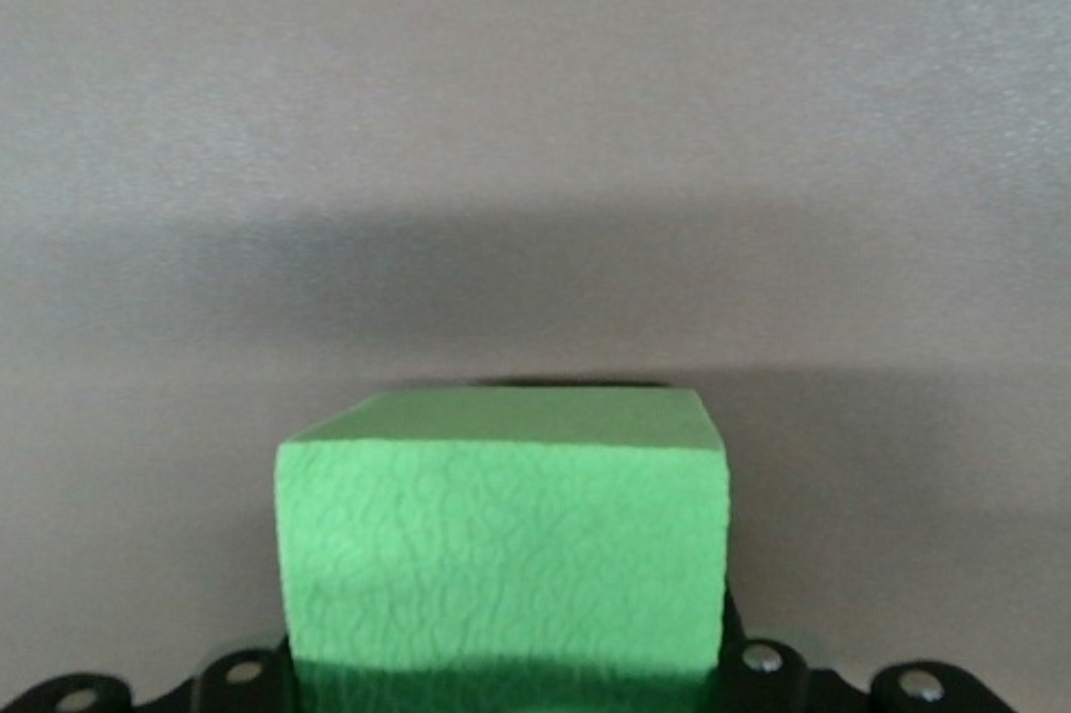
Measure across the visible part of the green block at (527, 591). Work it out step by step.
Actual size ~ 5.6 cm
Edge pixels: (285, 591), (723, 591)
Size in pixels = 723 - 285 = 438 px
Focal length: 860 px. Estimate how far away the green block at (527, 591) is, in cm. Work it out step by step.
Depth = focal length * actual size / size in pixels = 860 * 5.6 / 438 = 11.0 cm
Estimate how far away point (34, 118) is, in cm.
20.1
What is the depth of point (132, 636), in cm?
20.9
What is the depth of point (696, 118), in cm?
17.2
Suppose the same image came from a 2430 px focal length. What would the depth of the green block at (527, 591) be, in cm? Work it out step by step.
Depth = focal length * actual size / size in pixels = 2430 * 5.6 / 438 = 31.1 cm
